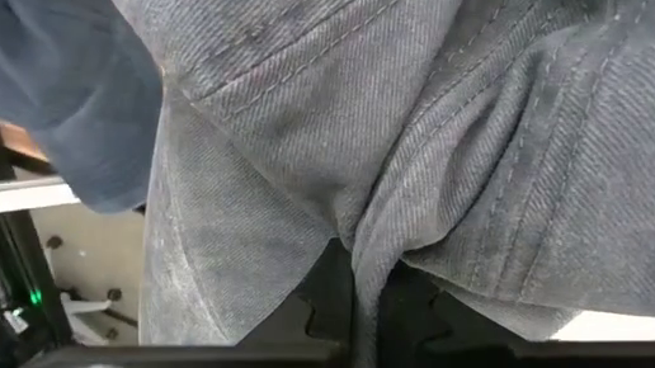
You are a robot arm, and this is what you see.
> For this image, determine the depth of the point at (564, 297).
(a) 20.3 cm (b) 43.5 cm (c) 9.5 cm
c
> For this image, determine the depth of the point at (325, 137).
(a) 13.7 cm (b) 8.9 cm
b
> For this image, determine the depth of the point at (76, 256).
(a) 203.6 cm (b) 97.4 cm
a
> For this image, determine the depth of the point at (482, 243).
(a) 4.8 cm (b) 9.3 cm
b
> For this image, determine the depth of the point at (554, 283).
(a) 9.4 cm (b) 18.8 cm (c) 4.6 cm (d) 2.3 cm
a
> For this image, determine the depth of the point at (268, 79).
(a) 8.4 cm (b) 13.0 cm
a
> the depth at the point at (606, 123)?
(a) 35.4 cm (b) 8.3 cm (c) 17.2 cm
b
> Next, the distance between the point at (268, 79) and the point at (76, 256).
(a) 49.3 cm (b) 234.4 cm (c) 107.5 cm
b
